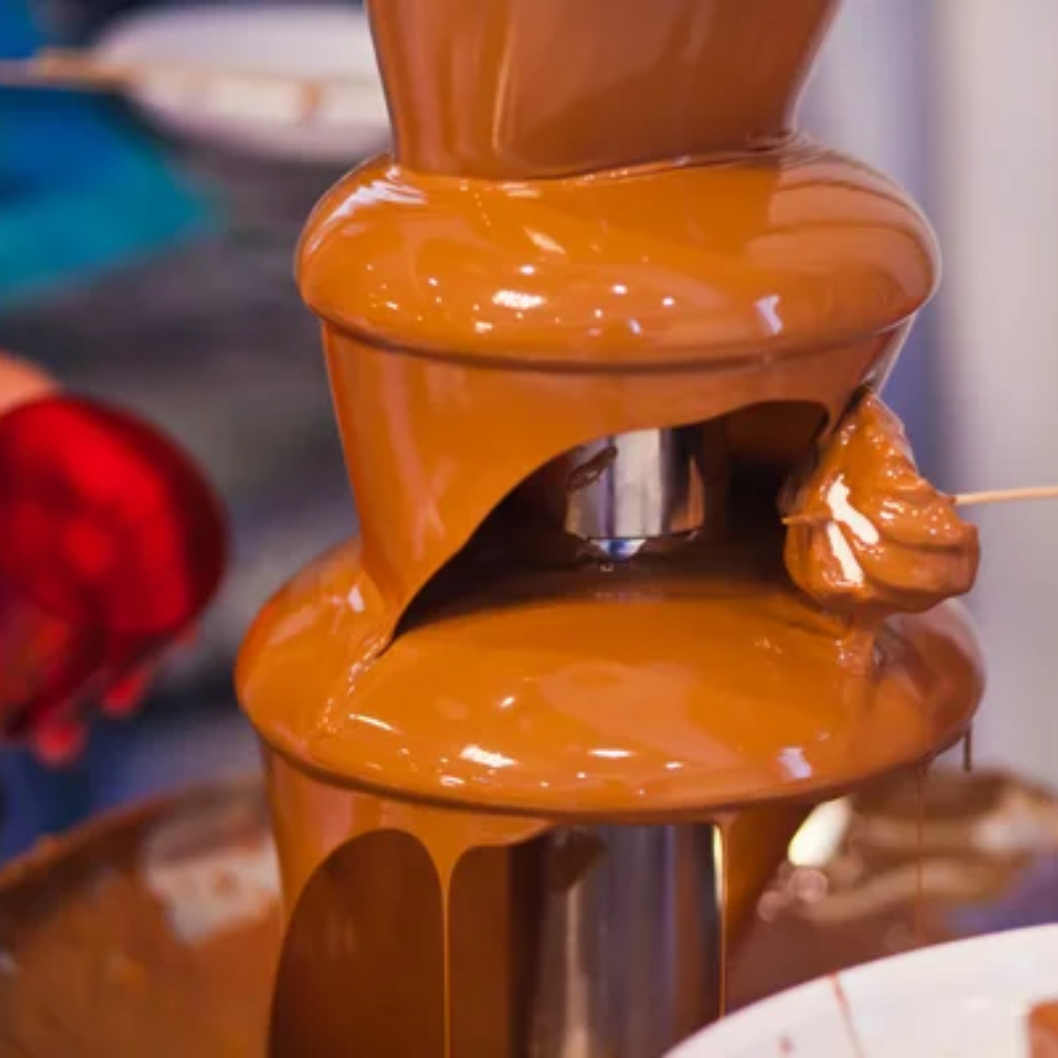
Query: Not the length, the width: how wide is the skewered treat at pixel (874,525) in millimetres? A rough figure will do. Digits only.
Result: 45
